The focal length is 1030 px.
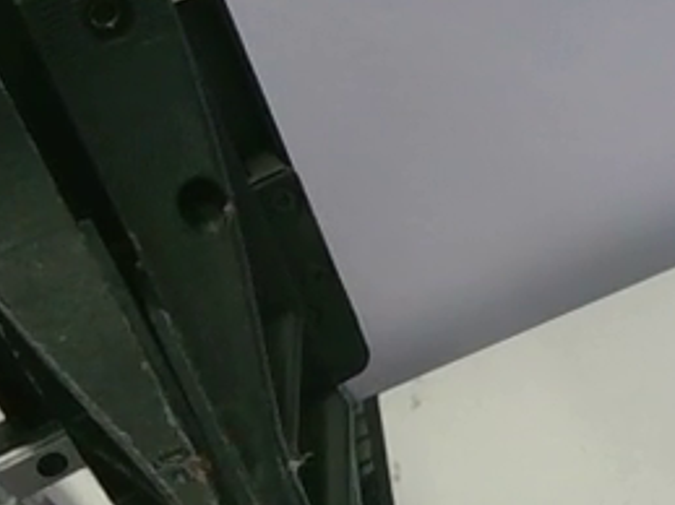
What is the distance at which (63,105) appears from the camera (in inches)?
6.09

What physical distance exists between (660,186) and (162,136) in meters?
0.643

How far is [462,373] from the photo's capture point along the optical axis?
769mm

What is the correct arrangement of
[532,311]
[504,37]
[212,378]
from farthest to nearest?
[532,311]
[504,37]
[212,378]

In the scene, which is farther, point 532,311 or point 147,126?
point 532,311

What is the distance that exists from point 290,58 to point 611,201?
0.256 m

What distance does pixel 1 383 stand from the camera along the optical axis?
0.648ft

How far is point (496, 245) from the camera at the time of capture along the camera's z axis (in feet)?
2.494

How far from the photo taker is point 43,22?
153 millimetres

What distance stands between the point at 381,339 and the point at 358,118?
0.184m

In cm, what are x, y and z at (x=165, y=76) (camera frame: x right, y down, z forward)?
(-2.6, -2.7, 15.7)

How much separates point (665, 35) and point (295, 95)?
253 millimetres

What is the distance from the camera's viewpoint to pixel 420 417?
0.749m

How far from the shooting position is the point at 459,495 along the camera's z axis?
663 millimetres

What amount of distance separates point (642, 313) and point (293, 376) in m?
0.598

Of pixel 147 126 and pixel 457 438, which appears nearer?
pixel 147 126

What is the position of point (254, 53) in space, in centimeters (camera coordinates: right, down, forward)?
(-5.4, -13.1, 68.2)

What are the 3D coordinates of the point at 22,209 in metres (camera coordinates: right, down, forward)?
(-0.047, -0.006, 0.154)

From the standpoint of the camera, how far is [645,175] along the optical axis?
0.739 m

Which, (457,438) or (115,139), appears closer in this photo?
(115,139)

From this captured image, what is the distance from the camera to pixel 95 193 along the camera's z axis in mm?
160

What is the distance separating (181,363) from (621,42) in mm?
601

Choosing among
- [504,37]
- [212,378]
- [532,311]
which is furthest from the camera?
[532,311]
